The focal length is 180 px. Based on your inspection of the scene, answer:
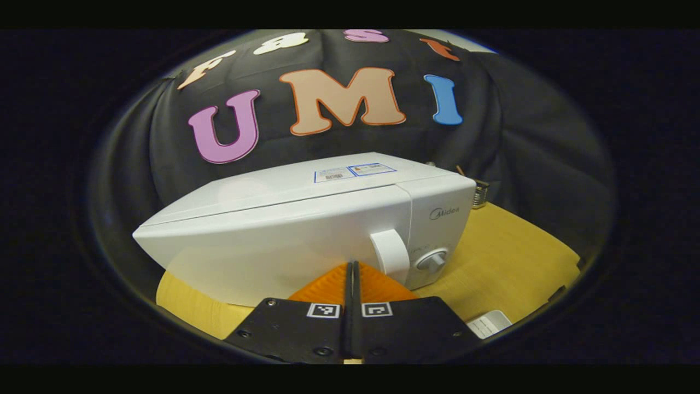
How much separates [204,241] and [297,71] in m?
0.525

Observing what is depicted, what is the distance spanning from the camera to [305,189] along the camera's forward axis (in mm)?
154

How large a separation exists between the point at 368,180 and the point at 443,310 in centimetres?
13.1

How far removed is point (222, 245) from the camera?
0.108 m

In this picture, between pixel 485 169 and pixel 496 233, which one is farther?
pixel 485 169

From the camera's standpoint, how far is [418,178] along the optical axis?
0.501 ft

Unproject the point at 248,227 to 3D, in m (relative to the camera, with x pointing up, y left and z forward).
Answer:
(-0.022, 0.070, 0.105)

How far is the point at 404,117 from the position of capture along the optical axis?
0.479m

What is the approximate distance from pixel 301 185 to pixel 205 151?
1.715ft

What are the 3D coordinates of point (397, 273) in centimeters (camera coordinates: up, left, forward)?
(-6.5, -3.7, 12.2)

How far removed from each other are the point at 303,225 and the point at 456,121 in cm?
66.5

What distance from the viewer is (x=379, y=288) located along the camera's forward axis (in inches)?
3.86

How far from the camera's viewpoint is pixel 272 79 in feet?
1.163

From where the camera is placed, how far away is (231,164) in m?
0.454

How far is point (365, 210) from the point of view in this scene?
0.117 m

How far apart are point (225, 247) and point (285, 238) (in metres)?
0.056

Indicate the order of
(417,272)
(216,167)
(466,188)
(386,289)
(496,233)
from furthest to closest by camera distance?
(216,167)
(496,233)
(417,272)
(466,188)
(386,289)

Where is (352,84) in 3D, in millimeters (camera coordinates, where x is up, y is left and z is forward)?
(384, -8, 407)

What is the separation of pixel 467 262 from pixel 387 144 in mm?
436

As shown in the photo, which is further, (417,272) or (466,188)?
(417,272)

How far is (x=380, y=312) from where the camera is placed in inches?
2.57

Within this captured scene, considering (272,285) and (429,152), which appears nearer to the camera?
(272,285)

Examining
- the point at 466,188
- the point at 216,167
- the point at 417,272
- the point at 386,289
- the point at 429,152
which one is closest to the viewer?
the point at 386,289
